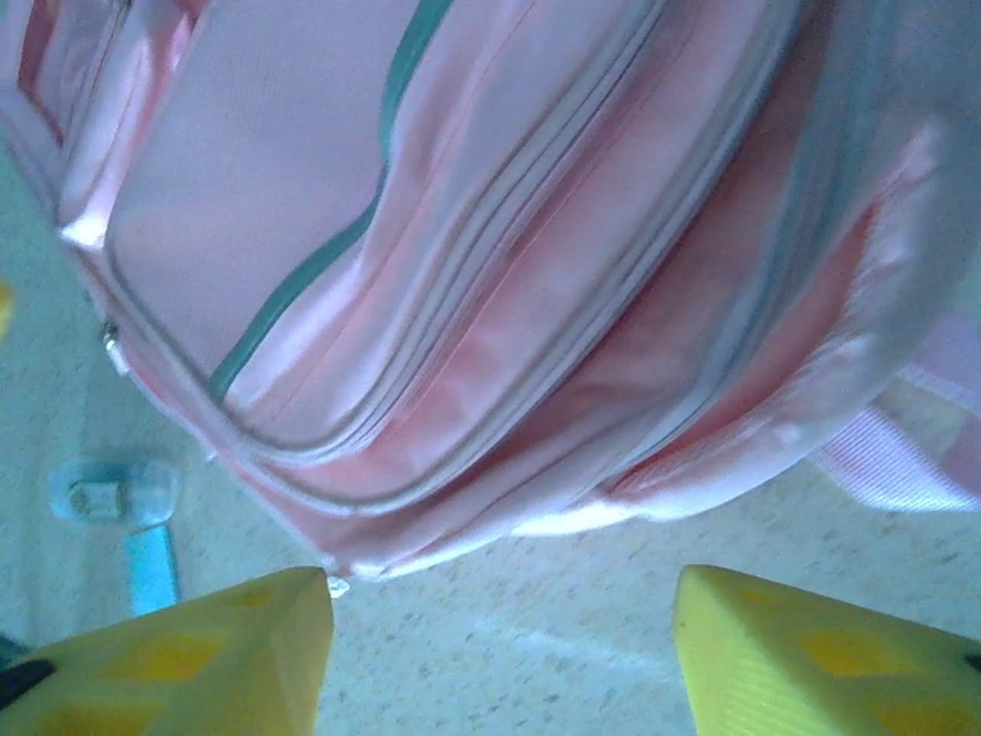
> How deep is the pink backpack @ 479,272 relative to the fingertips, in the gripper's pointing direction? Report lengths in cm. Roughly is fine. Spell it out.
nine centimetres
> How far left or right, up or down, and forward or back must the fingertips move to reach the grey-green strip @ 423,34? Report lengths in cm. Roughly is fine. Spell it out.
left: two centimetres / up: eight centimetres / forward: twelve centimetres
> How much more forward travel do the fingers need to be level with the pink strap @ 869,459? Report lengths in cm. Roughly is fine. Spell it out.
ten centimetres
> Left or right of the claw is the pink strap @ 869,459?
right
